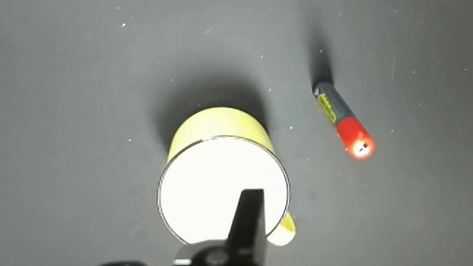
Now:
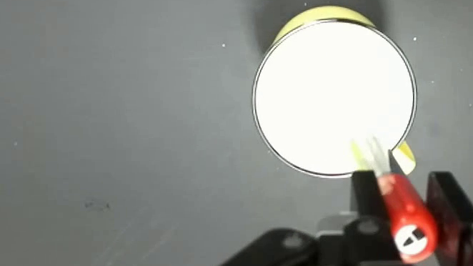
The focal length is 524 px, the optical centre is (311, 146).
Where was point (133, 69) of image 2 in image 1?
[48, 163]
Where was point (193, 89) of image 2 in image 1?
[104, 176]
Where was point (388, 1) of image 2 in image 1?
[267, 100]
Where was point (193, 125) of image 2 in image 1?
[105, 206]
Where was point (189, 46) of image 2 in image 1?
[99, 142]
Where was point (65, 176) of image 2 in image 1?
out of view
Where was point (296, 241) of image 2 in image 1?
on the gripper
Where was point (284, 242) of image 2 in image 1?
on the gripper
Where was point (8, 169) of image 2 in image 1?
out of view
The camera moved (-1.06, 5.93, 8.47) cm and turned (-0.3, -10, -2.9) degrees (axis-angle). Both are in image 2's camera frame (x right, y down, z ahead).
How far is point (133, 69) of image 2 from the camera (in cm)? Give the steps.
Match in image 1: (48, 163)
Lens distortion: small
With the camera's turn undone = (48, 163) rotated by (0.3, 10, 2.9) degrees = (154, 149)
Shift in y = 149 - 69 = 80 px
Pixels from centre = 149 - 146 = 3 px
Depth = (focal length · move down - pixels from centre · move ahead) / shift = (524 · 5.93 - 3 · 8.47) / 80 = (3107.32 - 25.41) / 80 = 3081.91 / 80 = 38.5 cm
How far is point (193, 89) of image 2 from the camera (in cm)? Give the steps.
Match in image 1: (104, 176)
Lens distortion: small
With the camera's turn undone = (104, 176) rotated by (0.3, 10, 2.9) degrees = (203, 164)
Shift in y = 164 - 89 = 75 px
Pixels from centre = 164 - 146 = 18 px
Depth = (focal length · move down - pixels from centre · move ahead) / shift = (524 · 5.93 - 18 · 8.47) / 75 = (3107.32 - 152.46) / 75 = 2954.86 / 75 = 39.4 cm
